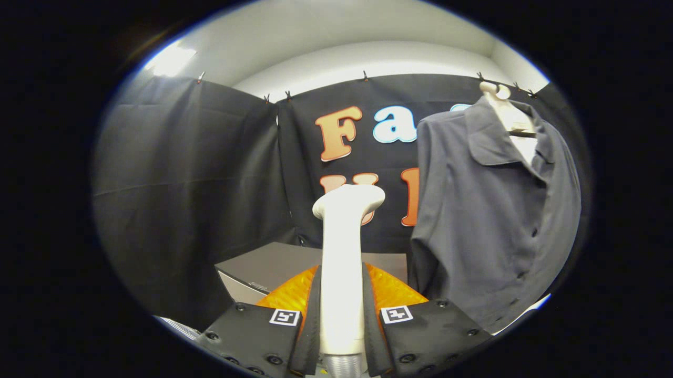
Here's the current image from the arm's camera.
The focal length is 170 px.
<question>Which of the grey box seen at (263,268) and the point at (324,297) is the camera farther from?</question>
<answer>The grey box seen at (263,268).</answer>
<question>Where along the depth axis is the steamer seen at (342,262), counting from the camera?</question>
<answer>0.113 meters.</answer>
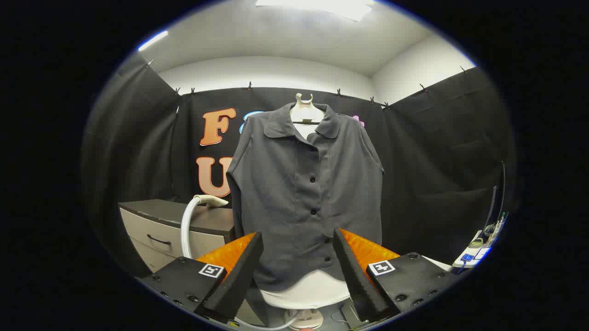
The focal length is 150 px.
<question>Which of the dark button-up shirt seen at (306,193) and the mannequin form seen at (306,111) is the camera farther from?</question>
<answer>The mannequin form.</answer>
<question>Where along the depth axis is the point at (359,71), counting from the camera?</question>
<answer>1.809 meters.</answer>
